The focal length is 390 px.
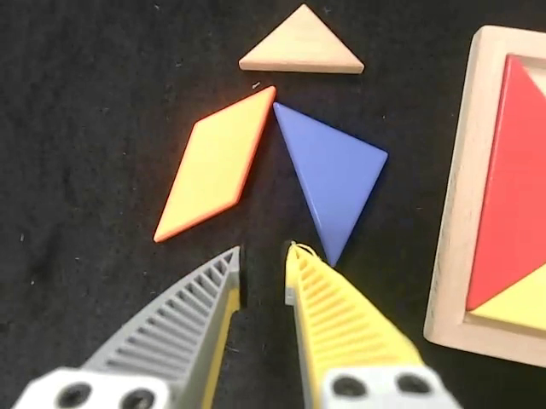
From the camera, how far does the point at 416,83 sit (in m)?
0.15

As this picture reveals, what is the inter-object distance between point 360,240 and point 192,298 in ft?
0.25

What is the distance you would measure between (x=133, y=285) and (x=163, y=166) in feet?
0.16

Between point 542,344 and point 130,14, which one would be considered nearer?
point 542,344

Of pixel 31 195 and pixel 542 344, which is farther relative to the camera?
pixel 31 195

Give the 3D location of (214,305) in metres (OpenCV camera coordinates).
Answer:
(-0.013, 0.027, 0.100)

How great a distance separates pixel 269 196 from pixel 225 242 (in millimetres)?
25

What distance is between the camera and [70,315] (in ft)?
0.52

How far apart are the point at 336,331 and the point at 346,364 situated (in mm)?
11

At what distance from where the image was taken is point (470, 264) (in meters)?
0.14

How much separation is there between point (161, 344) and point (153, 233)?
0.08m

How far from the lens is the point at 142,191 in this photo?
0.16 m

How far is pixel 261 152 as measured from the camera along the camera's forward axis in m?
0.15

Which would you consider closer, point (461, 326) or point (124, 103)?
point (461, 326)

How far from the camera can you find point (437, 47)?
0.501 feet

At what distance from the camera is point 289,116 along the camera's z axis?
0.15m

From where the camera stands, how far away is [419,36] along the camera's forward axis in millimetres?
153

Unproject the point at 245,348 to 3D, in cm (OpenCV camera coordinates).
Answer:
(-0.7, 5.8, 15.1)

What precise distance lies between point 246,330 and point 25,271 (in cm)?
9.4

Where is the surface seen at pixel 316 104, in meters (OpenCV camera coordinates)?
(0.021, -0.038, 0.155)

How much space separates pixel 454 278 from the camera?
0.462ft
